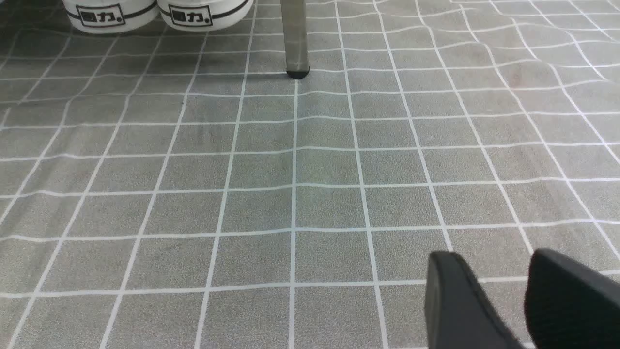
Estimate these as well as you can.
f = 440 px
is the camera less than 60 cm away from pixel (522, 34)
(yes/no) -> Yes
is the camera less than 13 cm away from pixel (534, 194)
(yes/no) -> No
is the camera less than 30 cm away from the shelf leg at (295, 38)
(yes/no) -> No
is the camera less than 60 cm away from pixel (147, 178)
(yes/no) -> Yes
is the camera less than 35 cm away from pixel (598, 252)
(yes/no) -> Yes
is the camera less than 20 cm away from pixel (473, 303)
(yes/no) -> Yes
